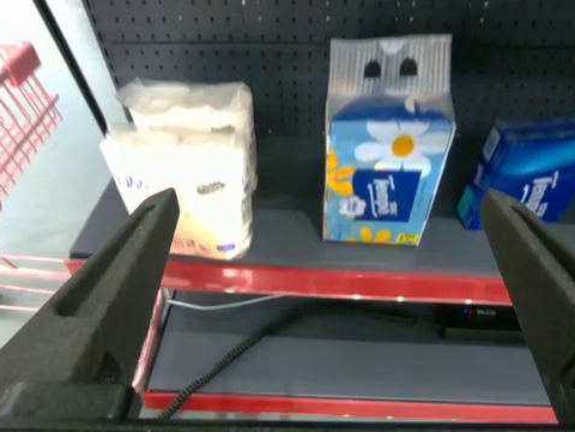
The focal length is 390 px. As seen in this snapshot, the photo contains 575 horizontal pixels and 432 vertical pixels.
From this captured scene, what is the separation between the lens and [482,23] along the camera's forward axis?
55.3 centimetres

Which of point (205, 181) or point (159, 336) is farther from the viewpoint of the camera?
point (159, 336)

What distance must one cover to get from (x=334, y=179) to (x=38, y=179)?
51.31 inches

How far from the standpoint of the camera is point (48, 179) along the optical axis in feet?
4.54

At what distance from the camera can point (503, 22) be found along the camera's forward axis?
54.9 cm

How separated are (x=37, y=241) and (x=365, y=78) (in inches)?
46.22

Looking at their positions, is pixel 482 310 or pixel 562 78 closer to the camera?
pixel 562 78

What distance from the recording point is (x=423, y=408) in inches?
30.39

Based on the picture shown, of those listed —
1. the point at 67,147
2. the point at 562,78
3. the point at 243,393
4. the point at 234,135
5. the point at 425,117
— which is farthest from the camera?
the point at 67,147

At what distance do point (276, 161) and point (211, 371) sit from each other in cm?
47.3

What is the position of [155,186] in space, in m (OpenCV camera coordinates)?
(-0.154, -0.034, 0.465)

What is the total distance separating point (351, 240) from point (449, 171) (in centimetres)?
23.0

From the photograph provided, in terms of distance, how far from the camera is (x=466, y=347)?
846mm

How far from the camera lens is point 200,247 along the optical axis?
526 millimetres

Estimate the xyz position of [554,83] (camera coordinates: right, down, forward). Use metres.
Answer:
(0.420, -0.209, 0.605)

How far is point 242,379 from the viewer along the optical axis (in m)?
0.83

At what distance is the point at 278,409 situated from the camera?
0.81 metres

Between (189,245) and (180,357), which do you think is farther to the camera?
(180,357)

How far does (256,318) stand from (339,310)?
0.636 ft

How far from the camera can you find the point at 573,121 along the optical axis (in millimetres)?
480

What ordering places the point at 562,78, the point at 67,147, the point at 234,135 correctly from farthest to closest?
the point at 67,147
the point at 562,78
the point at 234,135

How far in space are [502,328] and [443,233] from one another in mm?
423

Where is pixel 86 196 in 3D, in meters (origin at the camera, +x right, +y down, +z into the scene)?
(-0.664, -0.065, 1.324)
